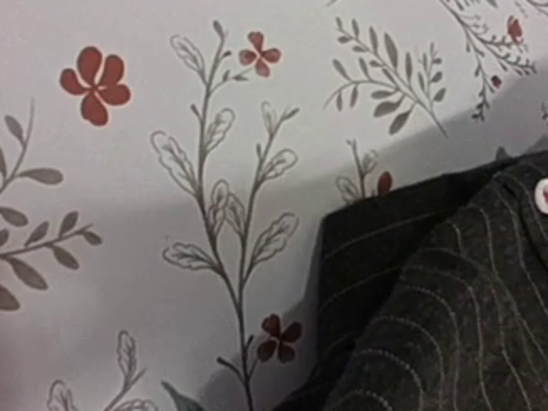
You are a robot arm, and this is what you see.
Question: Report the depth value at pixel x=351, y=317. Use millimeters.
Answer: around 150 mm

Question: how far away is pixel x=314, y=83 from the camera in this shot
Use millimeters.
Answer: around 158 mm

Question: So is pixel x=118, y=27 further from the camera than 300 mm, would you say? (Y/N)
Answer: N

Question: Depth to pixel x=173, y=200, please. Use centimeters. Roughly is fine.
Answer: around 13 cm

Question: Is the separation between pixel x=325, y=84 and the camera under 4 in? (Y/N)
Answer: N

